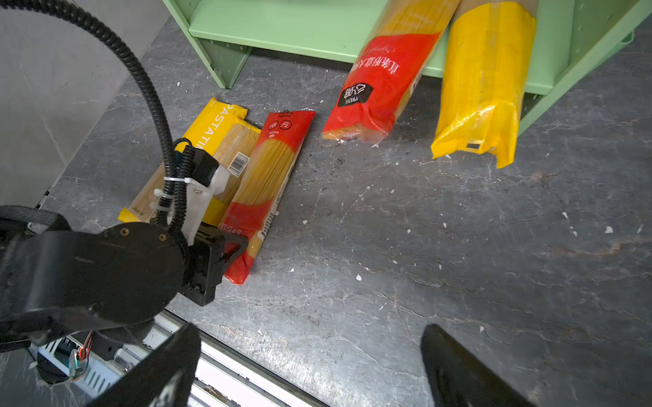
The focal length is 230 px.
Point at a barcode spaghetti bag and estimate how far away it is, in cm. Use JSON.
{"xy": [383, 77], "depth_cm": 22.0}
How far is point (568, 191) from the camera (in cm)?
31.6
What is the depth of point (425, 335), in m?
0.096
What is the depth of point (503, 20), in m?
0.218
